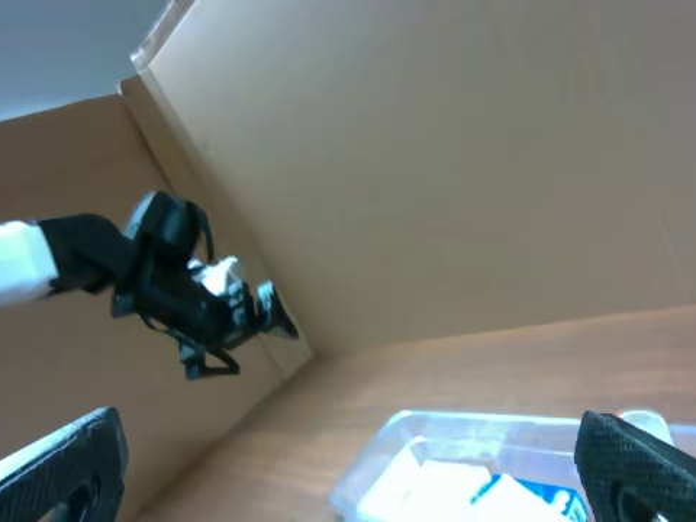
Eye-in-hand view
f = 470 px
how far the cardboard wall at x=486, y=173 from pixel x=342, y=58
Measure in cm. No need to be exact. approx 29 cm
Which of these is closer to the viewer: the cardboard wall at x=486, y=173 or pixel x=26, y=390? The cardboard wall at x=486, y=173, it seems.
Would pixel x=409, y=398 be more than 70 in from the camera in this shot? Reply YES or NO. NO.
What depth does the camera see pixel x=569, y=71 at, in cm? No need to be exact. 55 cm.
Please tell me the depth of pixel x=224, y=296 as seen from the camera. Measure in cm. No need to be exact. Looks like 53 cm.
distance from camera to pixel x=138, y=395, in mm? That's 931 mm.
